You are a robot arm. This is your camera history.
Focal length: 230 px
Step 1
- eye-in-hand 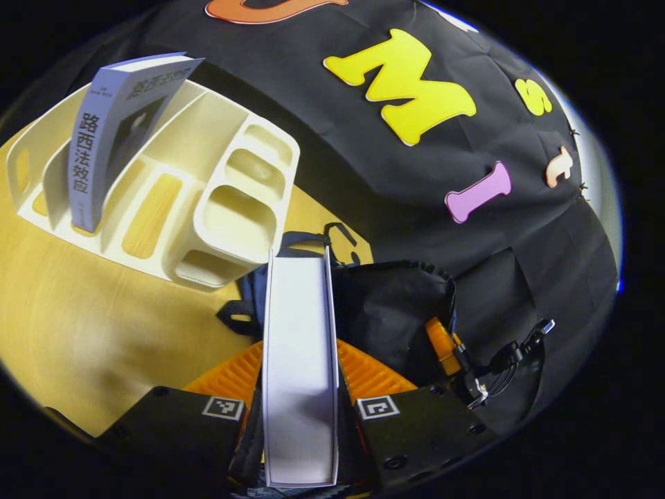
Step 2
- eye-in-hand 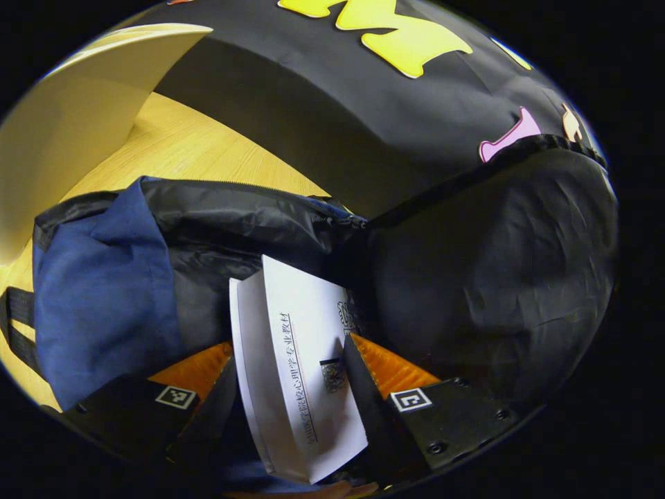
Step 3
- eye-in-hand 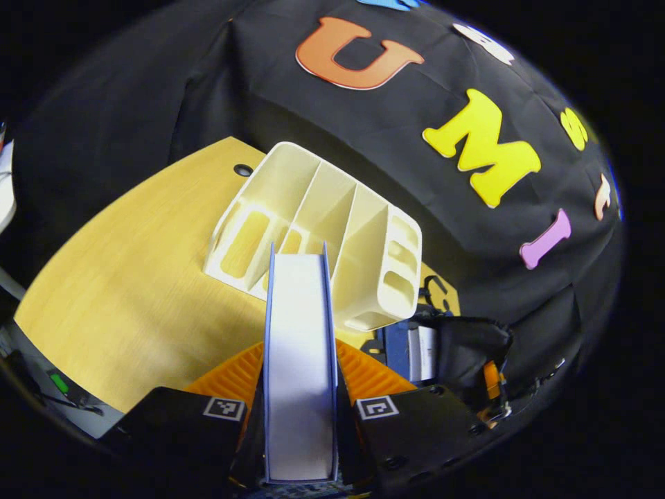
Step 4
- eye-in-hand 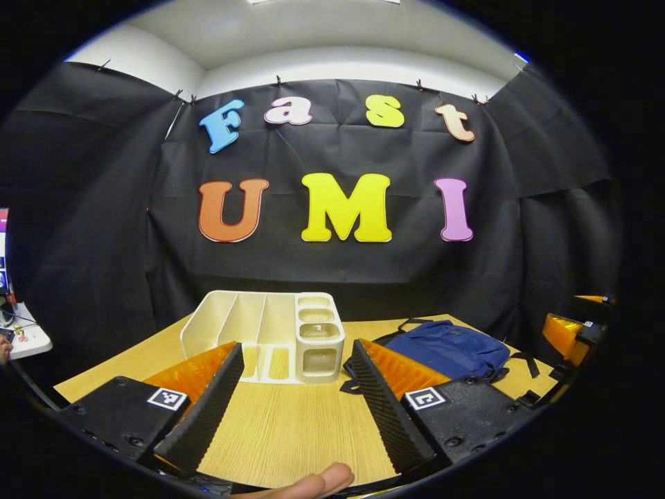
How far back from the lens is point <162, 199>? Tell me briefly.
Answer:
72.9 centimetres.
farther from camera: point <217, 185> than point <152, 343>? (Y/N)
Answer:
Y
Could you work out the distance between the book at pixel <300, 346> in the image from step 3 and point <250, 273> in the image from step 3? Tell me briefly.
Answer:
~27.1 centimetres
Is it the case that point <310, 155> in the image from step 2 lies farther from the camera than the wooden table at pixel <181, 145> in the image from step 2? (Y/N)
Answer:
Y
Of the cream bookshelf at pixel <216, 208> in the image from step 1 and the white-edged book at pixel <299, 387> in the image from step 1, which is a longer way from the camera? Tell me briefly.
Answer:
The cream bookshelf, it's more distant.
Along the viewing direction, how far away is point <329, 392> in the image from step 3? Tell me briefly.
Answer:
About 8.5 centimetres from the camera.
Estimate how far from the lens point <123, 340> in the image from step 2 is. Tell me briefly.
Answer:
About 6.6 centimetres from the camera.
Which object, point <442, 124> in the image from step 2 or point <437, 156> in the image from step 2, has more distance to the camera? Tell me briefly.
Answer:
Point <437, 156> in the image from step 2, I'd say.
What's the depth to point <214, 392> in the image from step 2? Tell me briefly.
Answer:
Close to 6.7 centimetres.
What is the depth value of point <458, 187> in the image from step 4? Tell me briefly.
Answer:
Looks like 77.9 centimetres.
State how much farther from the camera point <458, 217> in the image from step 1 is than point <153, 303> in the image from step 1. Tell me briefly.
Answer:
Point <458, 217> in the image from step 1 sits 46.9 centimetres further back.
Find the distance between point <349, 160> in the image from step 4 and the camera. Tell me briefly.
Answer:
That's 82.8 centimetres.
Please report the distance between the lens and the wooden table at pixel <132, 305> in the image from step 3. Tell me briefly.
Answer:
Estimated at 20.1 centimetres.
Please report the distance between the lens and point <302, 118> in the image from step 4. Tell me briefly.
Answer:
Point <302, 118> in the image from step 4 sits about 82.1 centimetres away.
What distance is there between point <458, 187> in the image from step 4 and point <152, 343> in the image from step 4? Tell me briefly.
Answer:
That's roughly 124.7 centimetres.
